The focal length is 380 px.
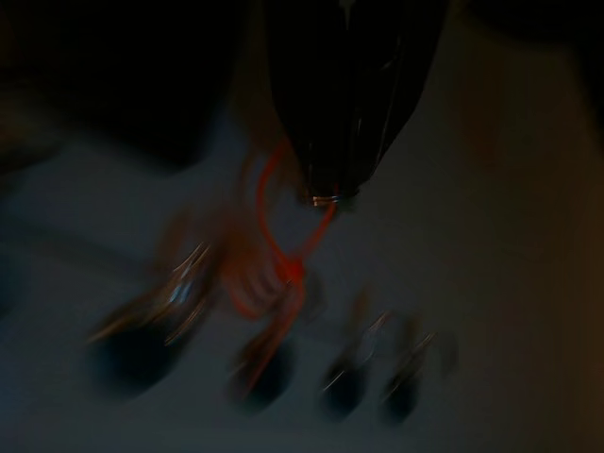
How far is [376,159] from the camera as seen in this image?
0.291 feet

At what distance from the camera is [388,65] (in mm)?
65

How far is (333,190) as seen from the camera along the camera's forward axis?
103 mm
